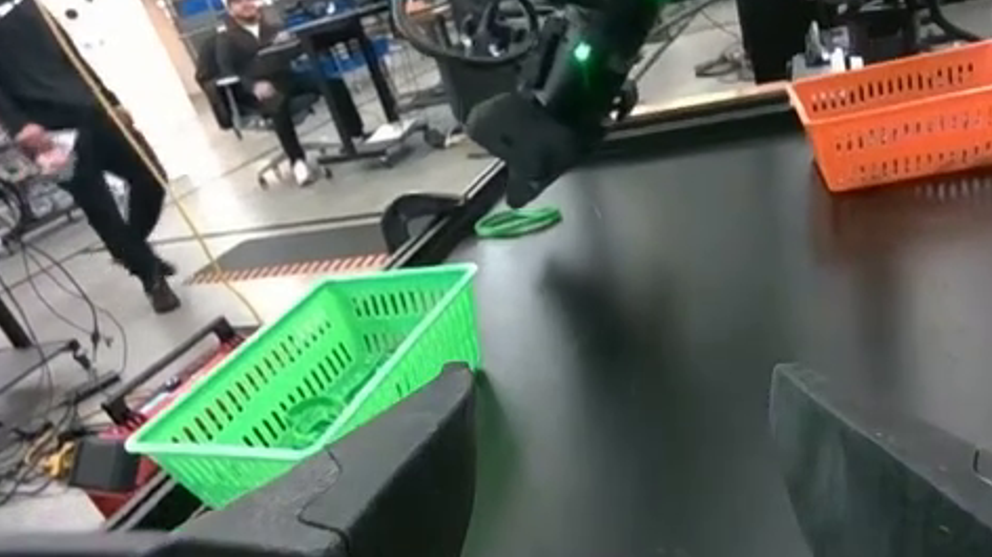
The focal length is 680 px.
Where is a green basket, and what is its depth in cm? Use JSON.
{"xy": [362, 341], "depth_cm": 42.8}
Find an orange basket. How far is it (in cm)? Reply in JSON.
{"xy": [936, 112], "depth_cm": 42.1}
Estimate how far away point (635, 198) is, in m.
0.56
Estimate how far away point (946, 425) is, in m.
0.26
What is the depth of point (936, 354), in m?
0.30
